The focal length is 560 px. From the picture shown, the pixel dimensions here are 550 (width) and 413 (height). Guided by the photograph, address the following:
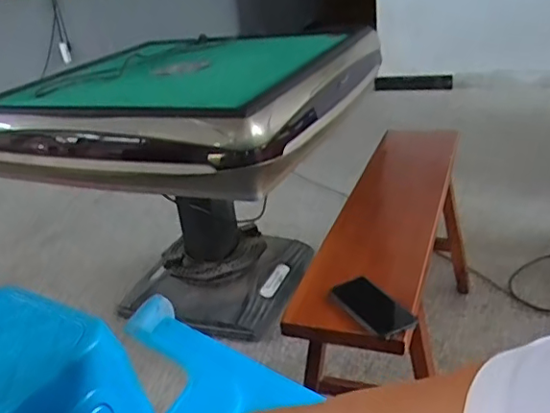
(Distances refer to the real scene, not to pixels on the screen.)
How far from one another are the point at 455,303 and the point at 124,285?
1110mm

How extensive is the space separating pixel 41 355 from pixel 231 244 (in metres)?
1.249

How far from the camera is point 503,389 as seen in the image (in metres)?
0.245

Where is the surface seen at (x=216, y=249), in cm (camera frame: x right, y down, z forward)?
(-20.2, 14.7, 192.7)

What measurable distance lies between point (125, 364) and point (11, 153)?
930mm

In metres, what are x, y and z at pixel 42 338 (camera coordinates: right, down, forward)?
(-0.309, 0.176, 0.731)

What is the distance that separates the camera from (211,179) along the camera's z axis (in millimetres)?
1242

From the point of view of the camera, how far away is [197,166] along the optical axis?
123.6 cm

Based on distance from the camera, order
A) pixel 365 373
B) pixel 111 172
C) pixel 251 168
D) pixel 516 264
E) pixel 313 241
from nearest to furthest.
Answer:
pixel 251 168
pixel 111 172
pixel 365 373
pixel 516 264
pixel 313 241

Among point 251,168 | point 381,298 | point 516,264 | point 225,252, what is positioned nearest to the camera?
point 381,298

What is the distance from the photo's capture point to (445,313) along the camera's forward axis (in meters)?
1.599

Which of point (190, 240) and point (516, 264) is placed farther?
point (516, 264)

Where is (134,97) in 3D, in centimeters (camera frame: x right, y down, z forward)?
(-42.0, -32.6, 166.0)

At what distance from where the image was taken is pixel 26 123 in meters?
1.430

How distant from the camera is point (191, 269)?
6.073 feet

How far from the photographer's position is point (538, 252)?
2173mm

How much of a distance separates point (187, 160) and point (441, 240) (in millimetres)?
863

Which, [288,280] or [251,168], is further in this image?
[288,280]

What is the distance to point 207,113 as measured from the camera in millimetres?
1180

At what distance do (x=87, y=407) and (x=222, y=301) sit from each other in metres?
1.068

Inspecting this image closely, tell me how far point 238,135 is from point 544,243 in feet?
4.906

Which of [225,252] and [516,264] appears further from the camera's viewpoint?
[516,264]

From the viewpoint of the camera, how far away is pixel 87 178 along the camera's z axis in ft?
4.570
